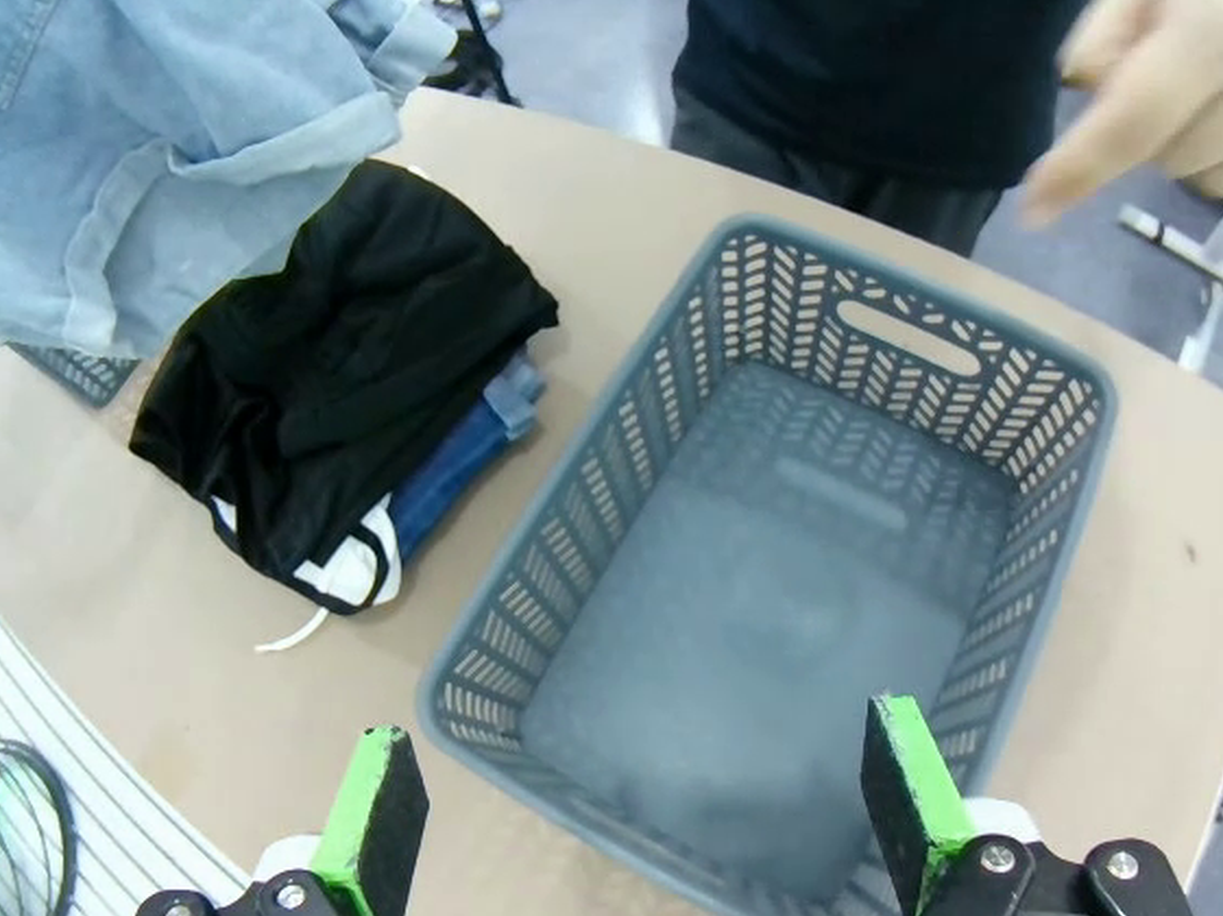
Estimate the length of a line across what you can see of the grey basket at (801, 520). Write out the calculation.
Physical size ~ 22.1 cm
Edge pixels: (569, 449), (1017, 702)
Size in the image = sqrt((1017 - 569)**2 + (702 - 449)**2) = 515 px
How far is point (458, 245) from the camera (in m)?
0.453
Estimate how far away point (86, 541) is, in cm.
48.6
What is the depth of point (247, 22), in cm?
22.6
